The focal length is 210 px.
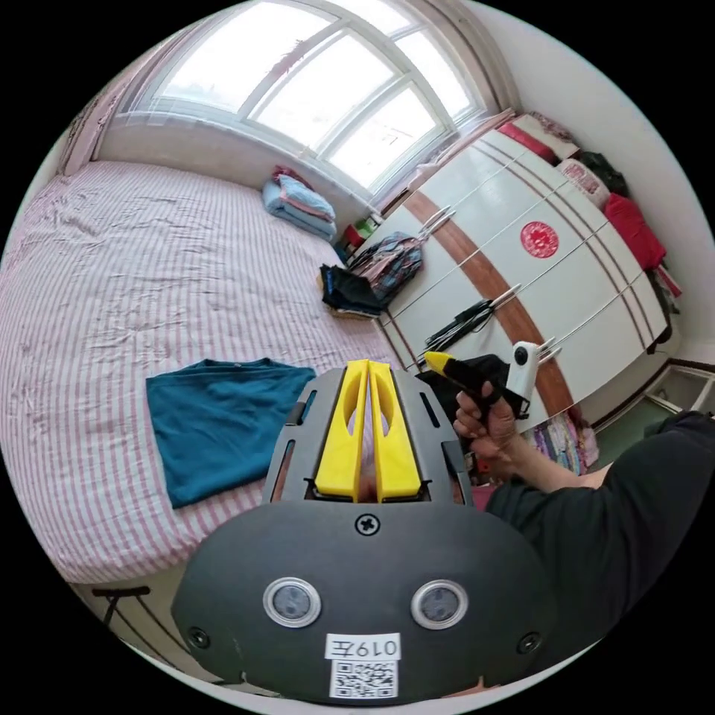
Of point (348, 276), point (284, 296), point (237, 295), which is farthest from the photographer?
point (348, 276)

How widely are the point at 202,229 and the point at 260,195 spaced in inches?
38.54

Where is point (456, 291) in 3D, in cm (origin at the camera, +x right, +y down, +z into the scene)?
(87.4, -65.5, 174.3)

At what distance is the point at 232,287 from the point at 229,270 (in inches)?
4.58

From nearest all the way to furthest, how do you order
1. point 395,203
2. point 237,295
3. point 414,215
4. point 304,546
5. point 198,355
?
point 304,546, point 198,355, point 237,295, point 414,215, point 395,203

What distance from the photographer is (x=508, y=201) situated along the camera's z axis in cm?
129.4

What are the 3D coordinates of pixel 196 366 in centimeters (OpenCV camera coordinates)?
(-50.0, 1.2, 51.5)

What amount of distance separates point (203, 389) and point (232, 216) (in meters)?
1.162

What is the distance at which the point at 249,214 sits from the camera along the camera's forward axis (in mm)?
1111

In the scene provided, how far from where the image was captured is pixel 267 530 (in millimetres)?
43

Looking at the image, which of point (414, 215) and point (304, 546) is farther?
point (414, 215)

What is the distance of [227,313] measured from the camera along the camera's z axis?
705 mm

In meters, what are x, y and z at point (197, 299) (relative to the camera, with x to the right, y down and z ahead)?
(-0.623, -0.239, 0.627)

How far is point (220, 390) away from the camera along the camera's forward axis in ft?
1.776

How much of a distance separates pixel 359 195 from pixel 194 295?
244.0 cm

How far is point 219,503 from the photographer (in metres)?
0.386

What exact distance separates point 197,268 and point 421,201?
2.263 metres

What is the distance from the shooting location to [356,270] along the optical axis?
210.2 centimetres

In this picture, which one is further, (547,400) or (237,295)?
(547,400)

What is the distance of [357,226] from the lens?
238.0 cm

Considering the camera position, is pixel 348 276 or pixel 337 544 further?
pixel 348 276

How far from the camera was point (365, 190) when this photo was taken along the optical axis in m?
2.156

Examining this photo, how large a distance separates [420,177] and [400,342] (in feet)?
6.651
